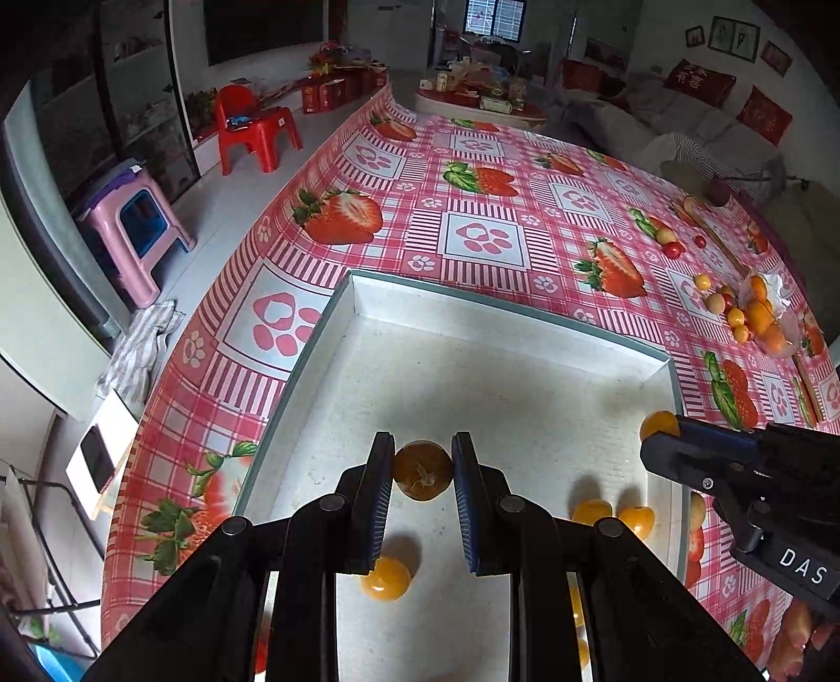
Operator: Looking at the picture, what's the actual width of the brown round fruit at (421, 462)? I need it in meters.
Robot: 0.02m.
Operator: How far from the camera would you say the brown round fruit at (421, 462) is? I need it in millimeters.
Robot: 112mm.
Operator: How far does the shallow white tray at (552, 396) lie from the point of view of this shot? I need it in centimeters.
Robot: 18cm.
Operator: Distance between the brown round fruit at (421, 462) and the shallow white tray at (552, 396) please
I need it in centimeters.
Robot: 10cm.
